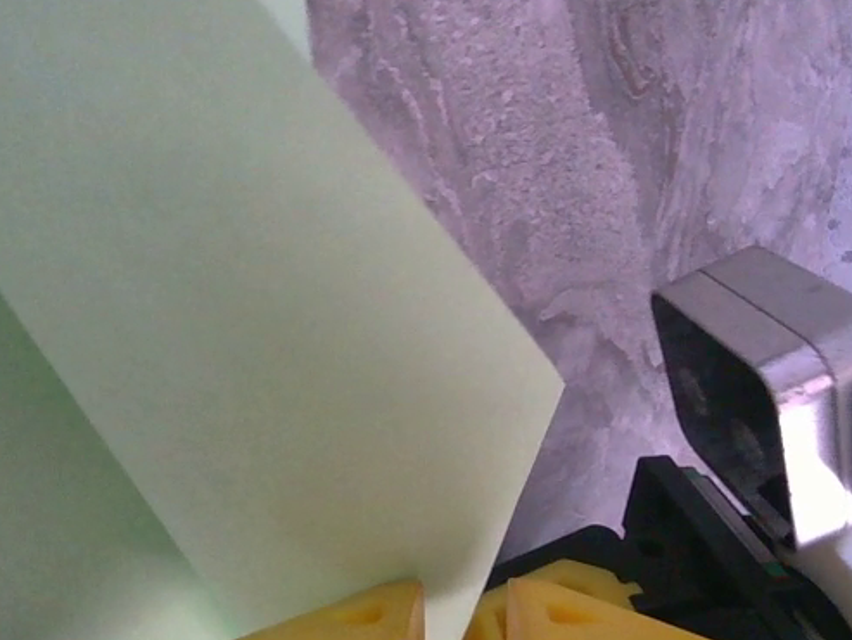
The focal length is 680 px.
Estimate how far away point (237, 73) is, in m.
0.080
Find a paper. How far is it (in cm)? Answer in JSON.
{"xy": [311, 386], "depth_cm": 9.6}
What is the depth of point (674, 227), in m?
0.246
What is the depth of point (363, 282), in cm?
9.4
